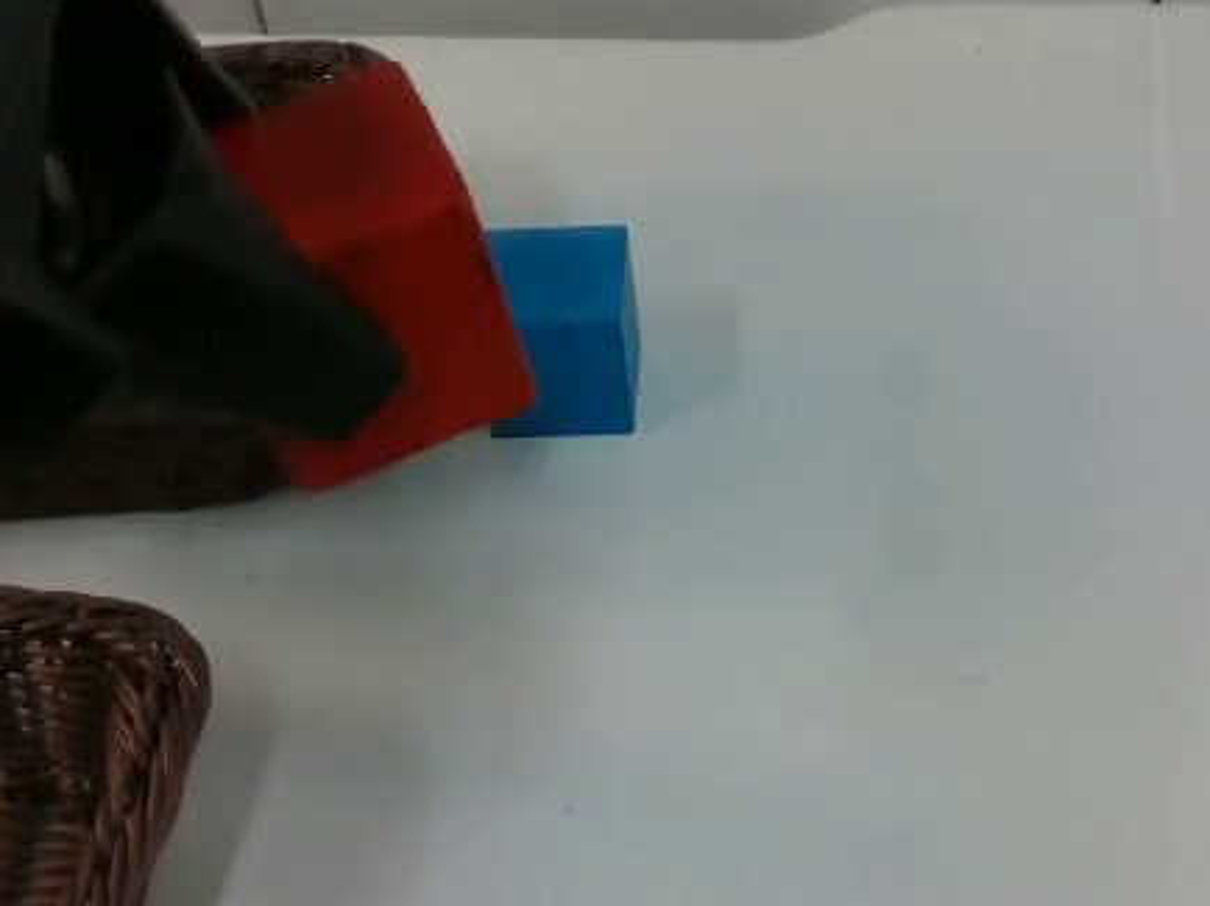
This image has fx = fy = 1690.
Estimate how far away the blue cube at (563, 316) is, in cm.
54.7
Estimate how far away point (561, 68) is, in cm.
72.0
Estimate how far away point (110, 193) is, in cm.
24.8
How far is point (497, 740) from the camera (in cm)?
49.0
